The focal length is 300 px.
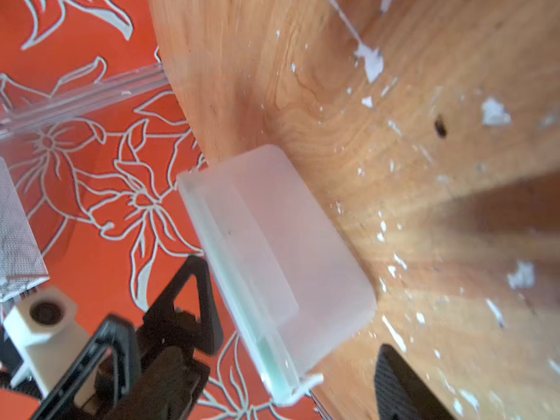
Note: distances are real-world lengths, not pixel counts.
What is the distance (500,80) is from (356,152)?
6.6 cm

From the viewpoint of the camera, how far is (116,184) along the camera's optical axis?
25.58 inches

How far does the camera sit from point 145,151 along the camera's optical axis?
2.201 ft

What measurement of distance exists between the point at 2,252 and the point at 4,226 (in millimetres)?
52

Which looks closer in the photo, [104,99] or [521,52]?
[521,52]

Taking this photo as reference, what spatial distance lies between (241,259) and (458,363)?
0.352ft

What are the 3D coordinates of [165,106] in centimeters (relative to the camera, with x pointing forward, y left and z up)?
(69.4, 27.0, 23.0)

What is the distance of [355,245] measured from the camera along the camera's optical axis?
172 mm

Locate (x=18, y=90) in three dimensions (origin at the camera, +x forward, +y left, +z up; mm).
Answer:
(555, 498, 212)

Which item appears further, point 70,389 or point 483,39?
point 70,389

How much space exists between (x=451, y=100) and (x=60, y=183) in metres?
0.744

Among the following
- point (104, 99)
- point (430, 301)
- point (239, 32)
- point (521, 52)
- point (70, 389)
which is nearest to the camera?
point (521, 52)

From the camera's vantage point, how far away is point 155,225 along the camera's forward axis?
2.158 ft

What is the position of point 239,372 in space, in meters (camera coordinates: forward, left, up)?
(0.656, 0.087, -0.318)

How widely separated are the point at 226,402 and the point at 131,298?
0.279 metres

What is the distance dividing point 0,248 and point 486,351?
2.206ft

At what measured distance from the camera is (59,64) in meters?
0.546

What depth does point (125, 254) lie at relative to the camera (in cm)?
63.7

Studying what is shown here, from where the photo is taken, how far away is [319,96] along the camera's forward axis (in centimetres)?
14.0

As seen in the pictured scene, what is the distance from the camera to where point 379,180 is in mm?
126

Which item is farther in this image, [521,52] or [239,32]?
[239,32]

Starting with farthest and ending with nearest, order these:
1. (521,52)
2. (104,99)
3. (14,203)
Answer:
1. (104,99)
2. (14,203)
3. (521,52)

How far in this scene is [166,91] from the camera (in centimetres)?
69.8
